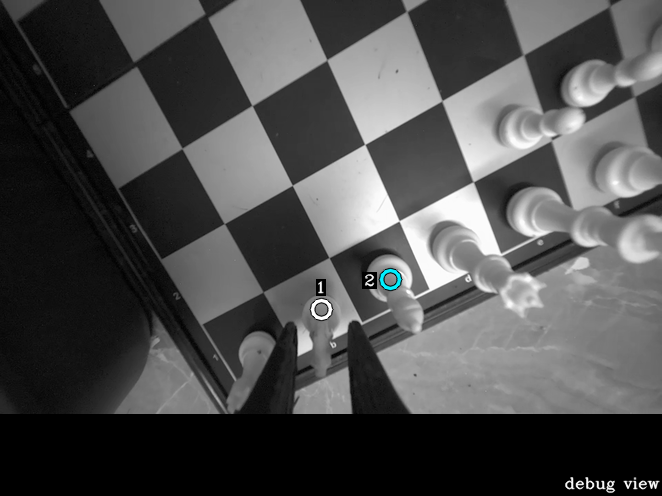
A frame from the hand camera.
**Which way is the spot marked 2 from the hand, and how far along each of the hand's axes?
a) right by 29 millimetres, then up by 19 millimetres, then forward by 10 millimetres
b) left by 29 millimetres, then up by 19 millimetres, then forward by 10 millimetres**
a

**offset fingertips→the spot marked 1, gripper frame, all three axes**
Right by 0 millimetres, then up by 1 millimetre, then forward by 12 millimetres

